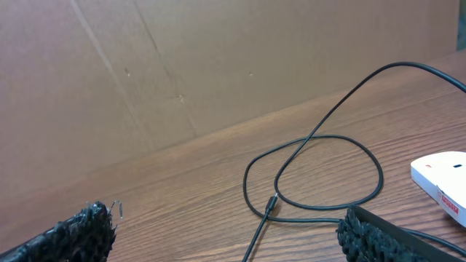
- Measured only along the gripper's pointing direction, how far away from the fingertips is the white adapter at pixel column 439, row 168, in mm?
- Around 155 mm
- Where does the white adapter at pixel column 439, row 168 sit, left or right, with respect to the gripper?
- Right
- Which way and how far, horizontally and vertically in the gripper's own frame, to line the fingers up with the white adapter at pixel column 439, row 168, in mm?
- 237 mm to the right and 80 mm down
